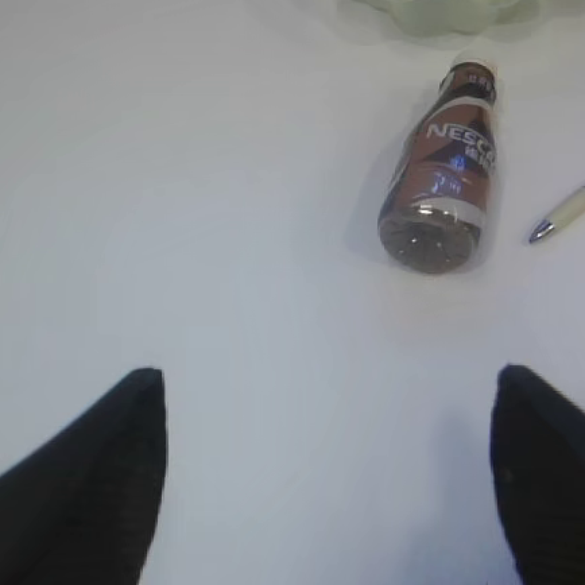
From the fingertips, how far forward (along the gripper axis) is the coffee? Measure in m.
About 0.259 m
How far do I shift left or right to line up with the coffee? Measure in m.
0.065 m right
